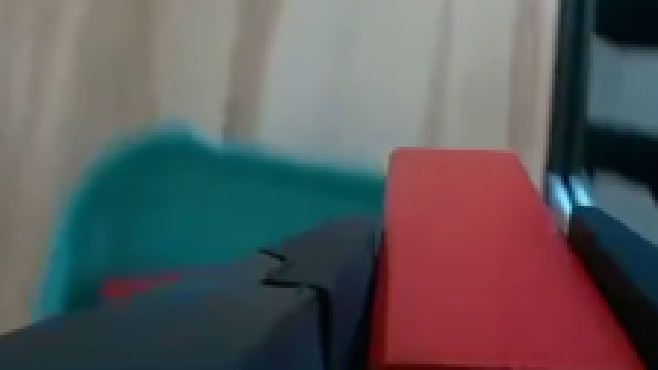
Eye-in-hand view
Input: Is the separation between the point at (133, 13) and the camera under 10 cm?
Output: no
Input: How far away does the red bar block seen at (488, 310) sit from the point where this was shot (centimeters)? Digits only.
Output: 7.8
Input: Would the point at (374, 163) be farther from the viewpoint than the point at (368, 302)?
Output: yes
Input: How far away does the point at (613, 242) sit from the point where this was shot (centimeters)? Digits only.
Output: 8.9
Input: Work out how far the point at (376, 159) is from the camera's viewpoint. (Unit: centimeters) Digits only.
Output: 26.9
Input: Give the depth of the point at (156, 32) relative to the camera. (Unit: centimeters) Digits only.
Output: 23.3
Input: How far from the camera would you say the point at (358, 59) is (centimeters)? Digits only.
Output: 26.3
